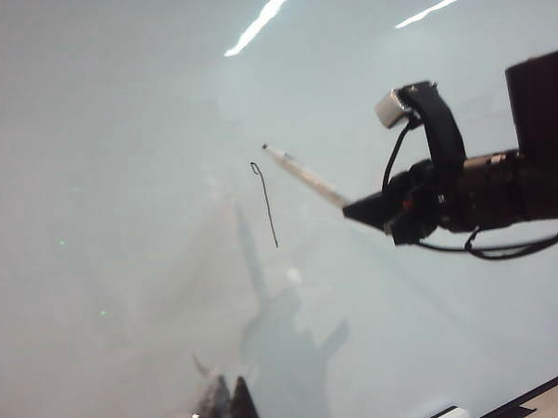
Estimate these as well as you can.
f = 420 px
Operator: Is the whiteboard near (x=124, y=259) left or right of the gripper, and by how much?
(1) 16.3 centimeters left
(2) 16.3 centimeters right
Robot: (1) 16.3 centimeters left
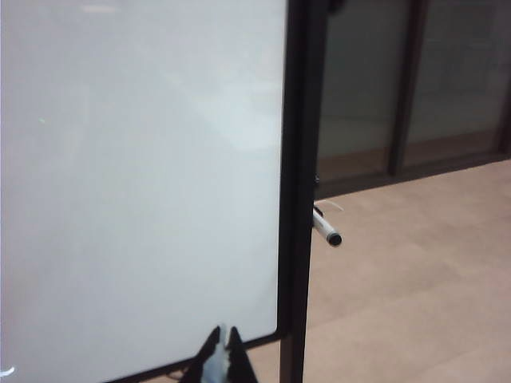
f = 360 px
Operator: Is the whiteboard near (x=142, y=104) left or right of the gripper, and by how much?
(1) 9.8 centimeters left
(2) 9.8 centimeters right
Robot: (1) 9.8 centimeters left
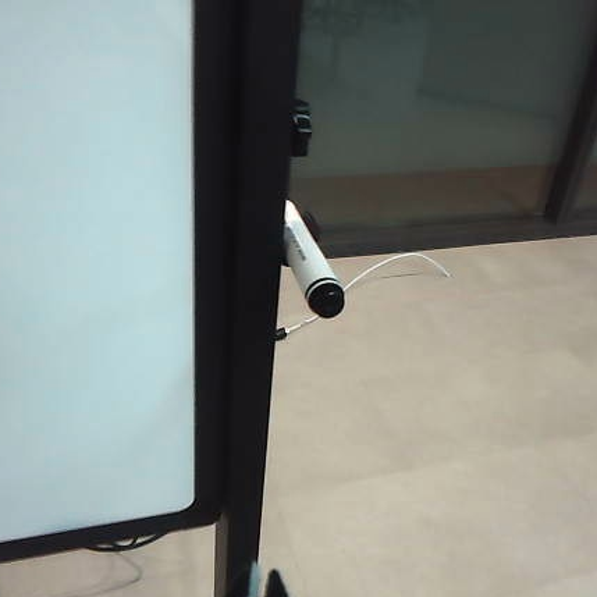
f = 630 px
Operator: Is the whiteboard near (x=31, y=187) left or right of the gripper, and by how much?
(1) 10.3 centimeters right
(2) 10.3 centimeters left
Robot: (2) 10.3 centimeters left
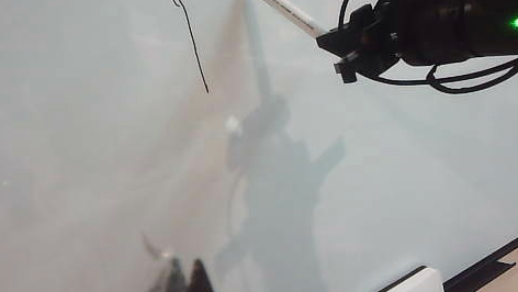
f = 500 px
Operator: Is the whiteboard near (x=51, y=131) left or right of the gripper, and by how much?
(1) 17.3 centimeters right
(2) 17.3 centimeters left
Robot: (2) 17.3 centimeters left
